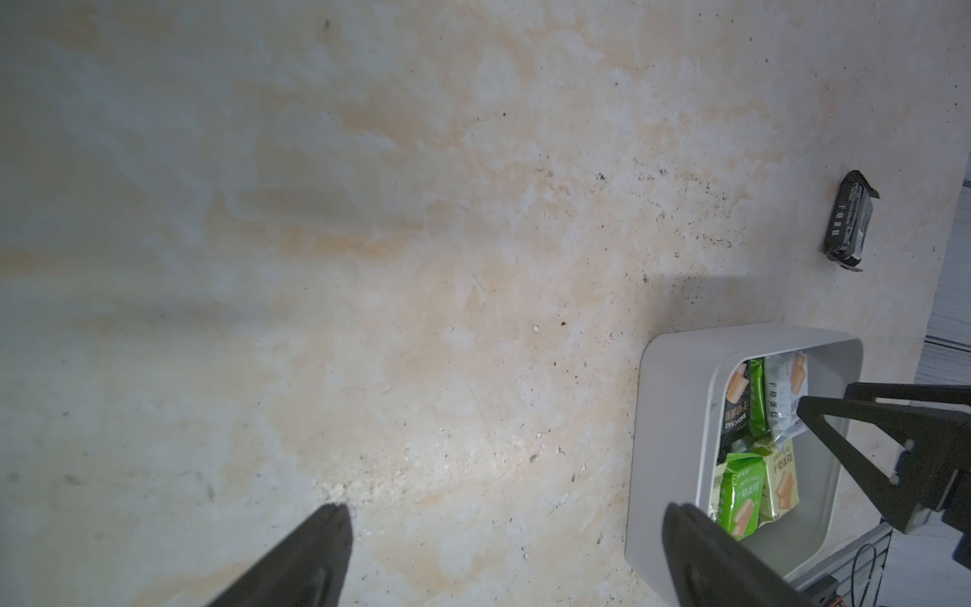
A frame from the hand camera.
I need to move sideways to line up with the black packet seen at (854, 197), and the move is 33.7cm right.
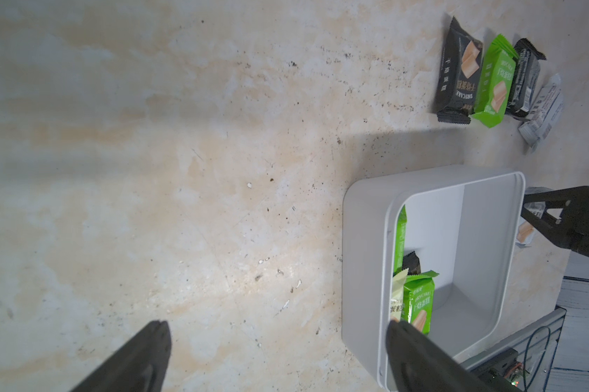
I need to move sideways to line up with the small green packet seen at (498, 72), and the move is 25.7cm right.
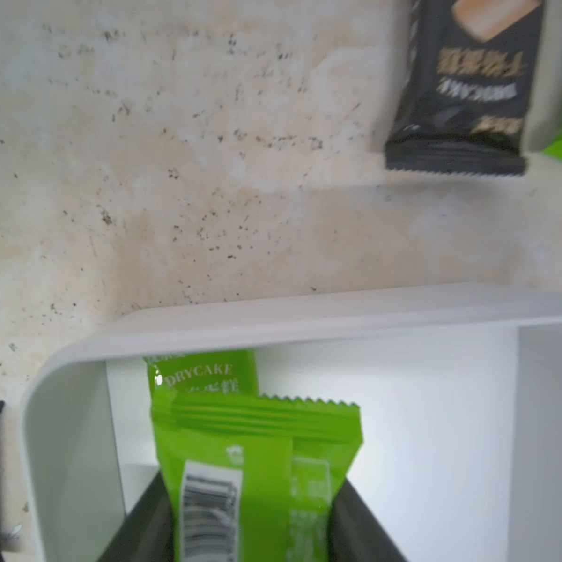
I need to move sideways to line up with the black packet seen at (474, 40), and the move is 7.2cm right.
